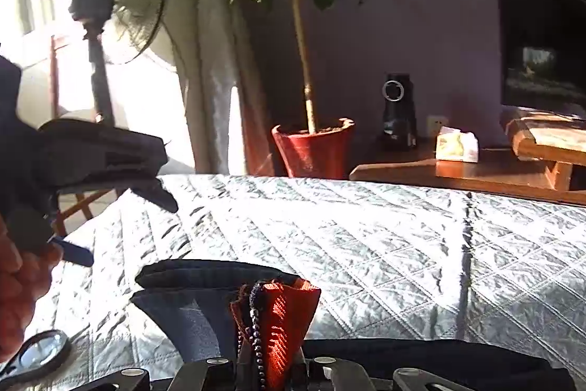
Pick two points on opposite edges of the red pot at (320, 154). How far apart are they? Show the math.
Physical size ≈ 21.2 cm
Edges: (279, 149), (347, 149)
Size in pixels = 347 − 279 = 68 px
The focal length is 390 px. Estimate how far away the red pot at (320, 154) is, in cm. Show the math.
Distance from the camera = focal length × physical size ÷ size in pixels = 390 × 21.2 ÷ 68 = 121.6 cm
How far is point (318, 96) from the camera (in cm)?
124.5
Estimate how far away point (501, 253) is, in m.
0.431
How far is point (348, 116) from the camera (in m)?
1.266
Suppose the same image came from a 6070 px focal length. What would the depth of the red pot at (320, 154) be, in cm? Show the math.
Distance from the camera = focal length × physical size ÷ size in pixels = 6070 × 21.2 ÷ 68 = 1892.4 cm
